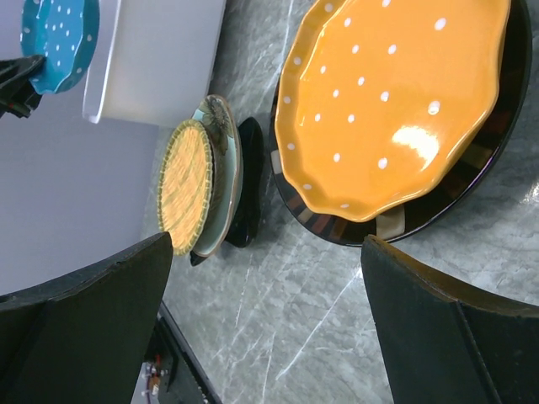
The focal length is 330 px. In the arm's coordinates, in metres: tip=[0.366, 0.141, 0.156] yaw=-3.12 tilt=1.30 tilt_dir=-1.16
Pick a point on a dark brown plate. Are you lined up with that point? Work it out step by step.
Dark brown plate: pixel (414, 215)
Going straight down, the gripper lands at: (434, 253)
Offset right in the image ≈ 0.008 m, ignoring height (the point only appears left of the landing spot because of the viewpoint)
Offset up in the image ≈ 0.022 m
Image right, in the arm's axes = (cos(yaw), sin(yaw)) = (cos(-3.12), sin(-3.12)) = (-1.000, -0.022)
Image up, in the arm's axes = (-sin(yaw), cos(yaw)) = (0.022, -1.000)
Move = offset right × image right + offset up × image up = 0.008 × (-1.000, -0.022) + 0.022 × (0.022, -1.000) = (-0.008, -0.022) m
Goal = tip + move = (0.366, 0.141) + (-0.008, -0.022) = (0.358, 0.119) m
Length of the move = √((-0.008)² + (-0.022)²) = 0.023 m
Lined up (within 0.02 m)? 0.023 ≥ 0.02, so no
